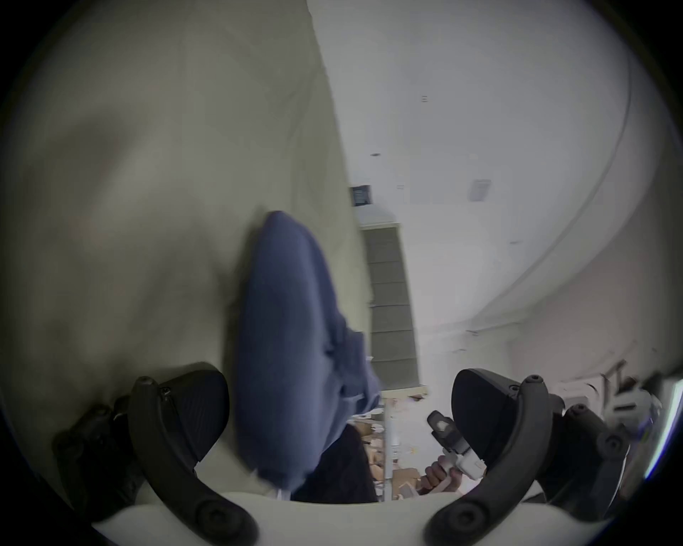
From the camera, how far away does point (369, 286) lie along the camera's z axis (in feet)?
4.137

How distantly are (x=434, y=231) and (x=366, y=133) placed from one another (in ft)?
3.442

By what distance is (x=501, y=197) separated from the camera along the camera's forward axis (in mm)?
1197

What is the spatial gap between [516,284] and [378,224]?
2.687m

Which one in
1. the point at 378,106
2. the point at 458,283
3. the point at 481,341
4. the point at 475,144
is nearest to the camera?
the point at 378,106

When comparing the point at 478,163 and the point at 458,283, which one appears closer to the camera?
the point at 478,163

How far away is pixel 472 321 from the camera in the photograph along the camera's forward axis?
3889mm

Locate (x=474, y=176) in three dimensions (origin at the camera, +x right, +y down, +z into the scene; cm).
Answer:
(90.8, -66.8, 109.3)

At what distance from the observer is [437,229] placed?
1.592 meters

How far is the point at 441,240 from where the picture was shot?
1.716 m

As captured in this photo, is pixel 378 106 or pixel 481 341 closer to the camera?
pixel 378 106

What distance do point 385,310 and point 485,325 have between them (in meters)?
4.071

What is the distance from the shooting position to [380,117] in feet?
2.734

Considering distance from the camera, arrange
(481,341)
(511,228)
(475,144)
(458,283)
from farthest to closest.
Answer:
(481,341) → (458,283) → (511,228) → (475,144)

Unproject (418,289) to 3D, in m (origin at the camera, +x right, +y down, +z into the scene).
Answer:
(1.032, 0.207, 2.605)

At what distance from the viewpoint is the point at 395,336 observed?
1084 millimetres

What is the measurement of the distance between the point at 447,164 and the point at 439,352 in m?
4.019

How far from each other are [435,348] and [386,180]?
156.58 inches

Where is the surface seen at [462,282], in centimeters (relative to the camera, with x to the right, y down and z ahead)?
(165.5, 11.7, 245.6)

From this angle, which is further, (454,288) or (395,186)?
(454,288)

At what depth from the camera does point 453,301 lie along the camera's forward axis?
9.972 feet

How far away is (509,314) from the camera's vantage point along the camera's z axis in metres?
3.613

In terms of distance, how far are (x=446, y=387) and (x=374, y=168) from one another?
171.10 inches
